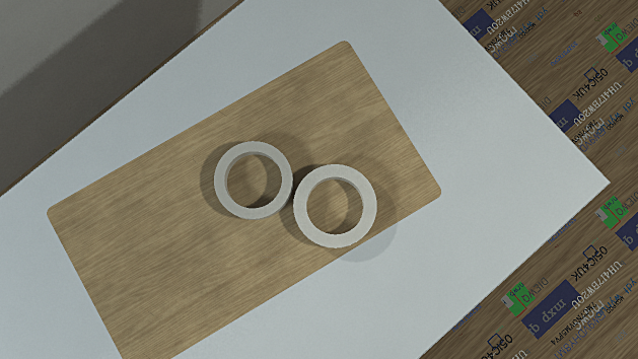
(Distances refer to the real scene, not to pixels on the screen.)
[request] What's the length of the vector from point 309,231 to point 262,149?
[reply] About 0.126 metres.
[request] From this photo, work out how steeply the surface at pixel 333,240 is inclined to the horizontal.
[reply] About 0 degrees.
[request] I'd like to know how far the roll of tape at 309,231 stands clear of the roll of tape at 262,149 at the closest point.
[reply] About 0.007 metres.
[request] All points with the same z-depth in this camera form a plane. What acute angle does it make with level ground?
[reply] About 8 degrees.
